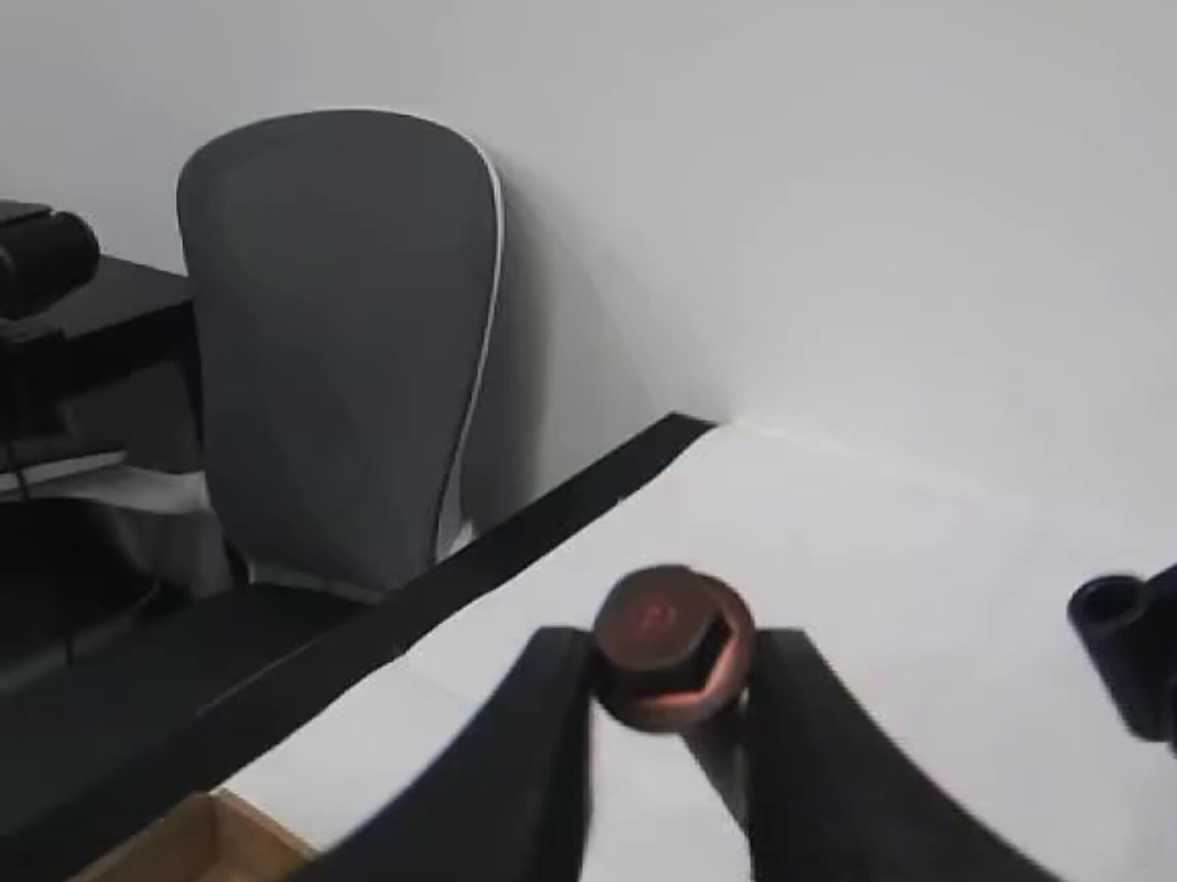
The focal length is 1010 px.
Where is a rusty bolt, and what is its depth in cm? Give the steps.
Pixel: (677, 636)
Opposite edges: (674, 567), (674, 731)
Apparent size = 731 − 567 = 164 px
Actual size ≈ 1.9 cm
Distance = focal length × actual size ÷ apparent size = 1010 × 1.9 ÷ 164 = 11.7 cm
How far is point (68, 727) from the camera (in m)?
1.05
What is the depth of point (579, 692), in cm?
10.0
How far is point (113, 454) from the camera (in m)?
1.18
